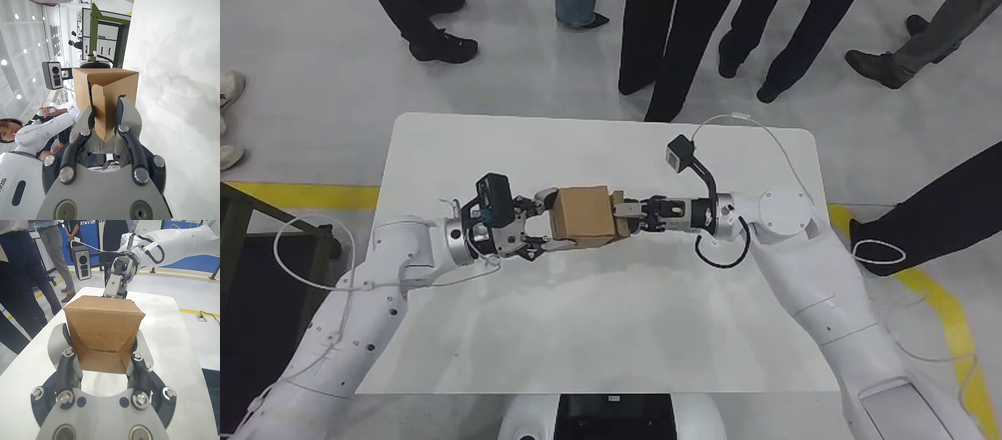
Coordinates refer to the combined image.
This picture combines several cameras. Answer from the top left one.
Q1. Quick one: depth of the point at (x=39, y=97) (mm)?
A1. 5136 mm.

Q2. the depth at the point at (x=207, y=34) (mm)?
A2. 156 mm.

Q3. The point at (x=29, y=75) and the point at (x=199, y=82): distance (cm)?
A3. 620.7 cm.

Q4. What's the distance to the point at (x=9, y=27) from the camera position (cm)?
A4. 333.7 cm.

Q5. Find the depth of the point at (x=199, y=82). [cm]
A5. 18.6 cm.

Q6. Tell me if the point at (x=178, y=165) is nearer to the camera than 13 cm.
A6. No.

